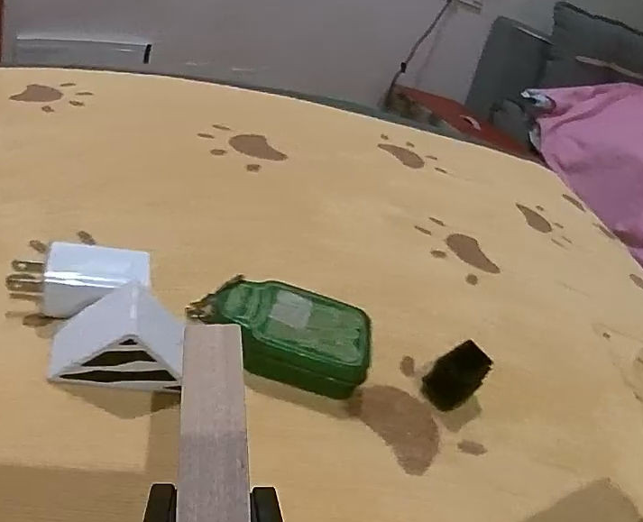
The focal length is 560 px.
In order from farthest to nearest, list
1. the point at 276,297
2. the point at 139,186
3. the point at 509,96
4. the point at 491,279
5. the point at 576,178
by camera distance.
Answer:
the point at 509,96, the point at 576,178, the point at 491,279, the point at 139,186, the point at 276,297

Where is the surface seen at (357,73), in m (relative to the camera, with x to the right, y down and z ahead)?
(0.137, -0.620, 1.775)

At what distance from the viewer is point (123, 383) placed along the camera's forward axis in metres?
0.19

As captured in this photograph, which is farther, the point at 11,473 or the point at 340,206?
the point at 340,206

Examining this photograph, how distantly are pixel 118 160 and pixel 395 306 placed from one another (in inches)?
7.36

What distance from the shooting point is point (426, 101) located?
1658mm

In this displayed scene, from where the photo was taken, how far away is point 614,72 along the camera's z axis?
1.70 m

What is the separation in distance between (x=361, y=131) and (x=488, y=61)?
5.158 ft

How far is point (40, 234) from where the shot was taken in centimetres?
24.7

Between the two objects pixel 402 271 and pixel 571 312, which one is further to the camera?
pixel 571 312

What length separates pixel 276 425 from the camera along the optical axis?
7.91 inches

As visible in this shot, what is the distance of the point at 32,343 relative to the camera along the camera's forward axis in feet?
0.63

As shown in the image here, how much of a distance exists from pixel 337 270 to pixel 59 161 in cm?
17.7

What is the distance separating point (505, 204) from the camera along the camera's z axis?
0.48 meters

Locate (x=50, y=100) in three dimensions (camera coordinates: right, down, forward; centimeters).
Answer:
(-19.7, -13.0, 37.5)

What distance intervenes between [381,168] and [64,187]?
242mm

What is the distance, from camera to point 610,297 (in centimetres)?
41.6

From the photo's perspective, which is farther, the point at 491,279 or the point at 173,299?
the point at 491,279

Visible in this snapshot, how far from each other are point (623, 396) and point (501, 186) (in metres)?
0.26

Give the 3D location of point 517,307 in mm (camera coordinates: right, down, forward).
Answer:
(125, 25, 338)

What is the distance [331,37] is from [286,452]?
5.533ft

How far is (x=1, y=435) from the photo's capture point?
15.6 cm

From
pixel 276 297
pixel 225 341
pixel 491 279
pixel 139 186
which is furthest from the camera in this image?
pixel 491 279
